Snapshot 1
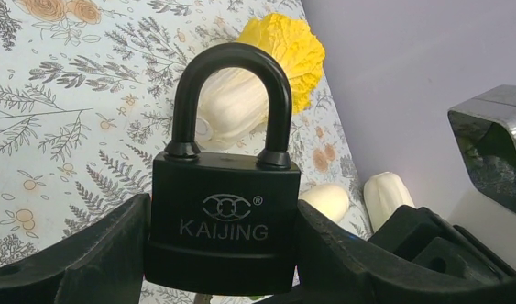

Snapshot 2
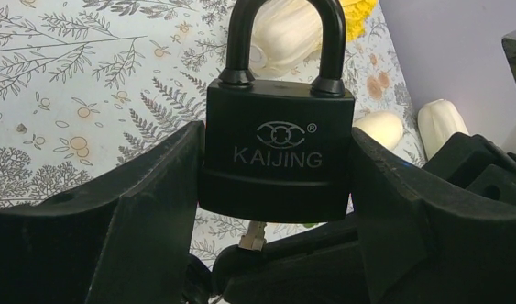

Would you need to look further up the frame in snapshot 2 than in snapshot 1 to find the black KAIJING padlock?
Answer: yes
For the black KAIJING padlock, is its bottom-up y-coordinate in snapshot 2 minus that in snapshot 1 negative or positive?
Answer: positive
